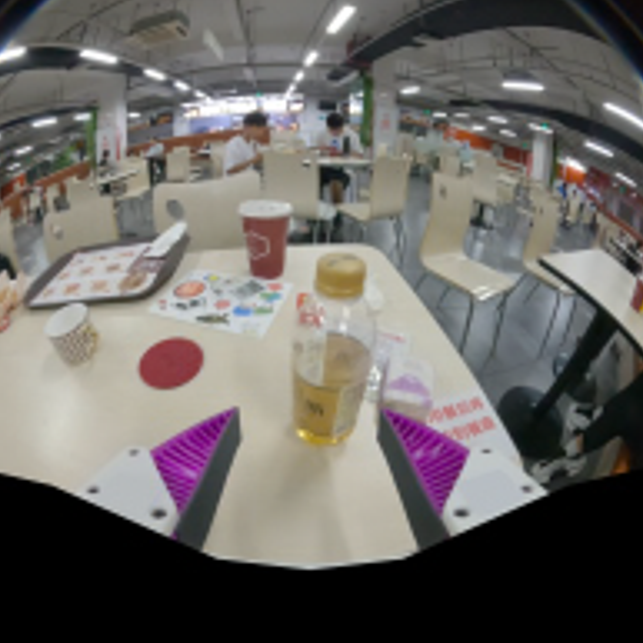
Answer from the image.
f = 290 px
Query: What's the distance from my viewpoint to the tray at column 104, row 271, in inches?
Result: It's roughly 19.7 inches from the lens.
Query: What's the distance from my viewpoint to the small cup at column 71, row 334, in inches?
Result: It's roughly 10.8 inches from the lens.
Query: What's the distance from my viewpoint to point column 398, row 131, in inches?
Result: It's roughly 224.6 inches from the lens.
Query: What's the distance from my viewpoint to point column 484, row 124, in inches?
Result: It's roughly 221.2 inches from the lens.
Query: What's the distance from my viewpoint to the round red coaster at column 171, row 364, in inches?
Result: It's roughly 12.9 inches from the lens.
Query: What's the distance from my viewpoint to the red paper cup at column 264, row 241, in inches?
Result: It's roughly 18.0 inches from the lens.
